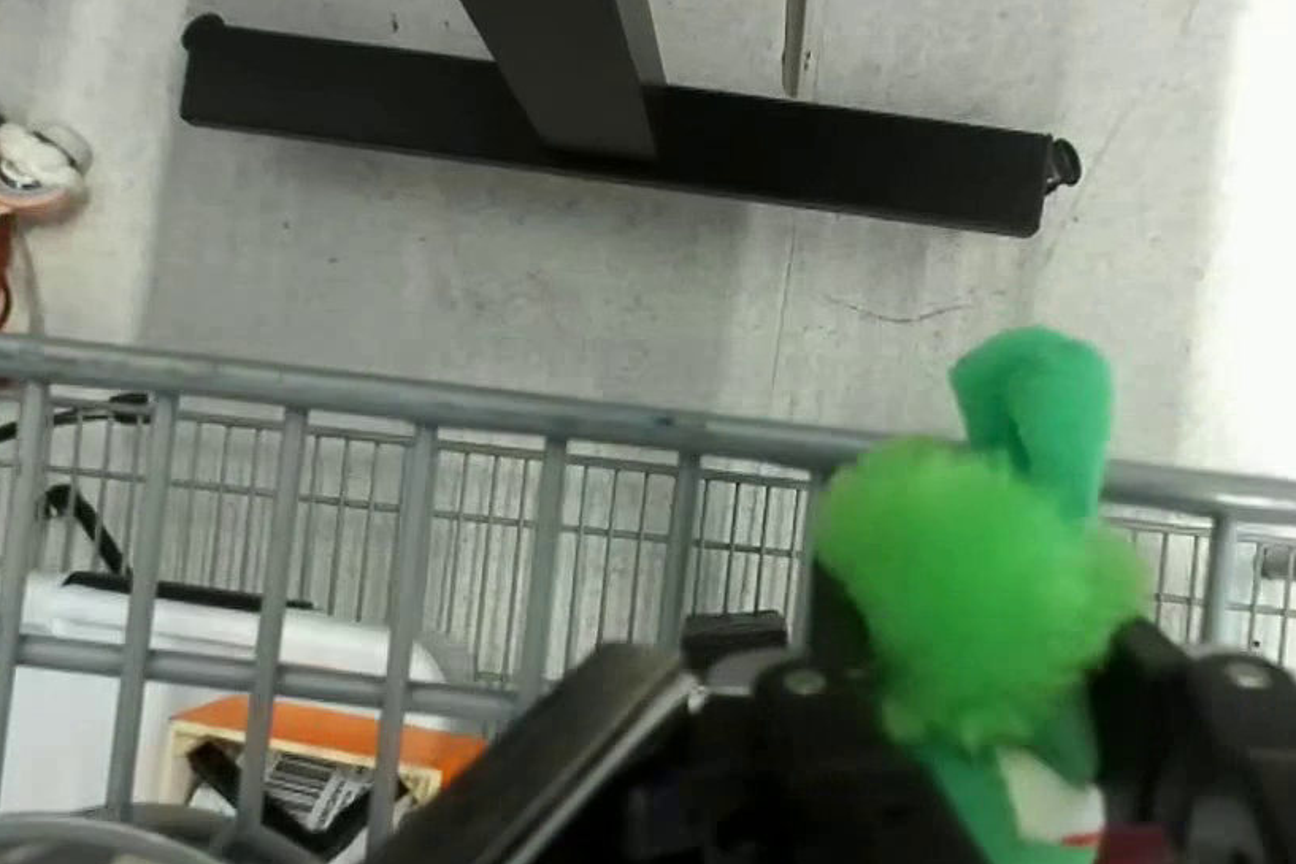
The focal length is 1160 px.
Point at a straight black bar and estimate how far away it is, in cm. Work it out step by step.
Pixel: (759, 149)
Endpoints: (187, 67), (1048, 191)
Apparent size = √((1048 − 187)² + (191 − 67)²) = 870 px
Physical size ≈ 61.4 cm
Distance from the camera = focal length × physical size ÷ apparent size = 1160 × 61.4 ÷ 870 = 81.9 cm
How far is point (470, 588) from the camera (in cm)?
83.9
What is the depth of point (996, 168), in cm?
82.8
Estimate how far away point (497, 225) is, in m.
0.870
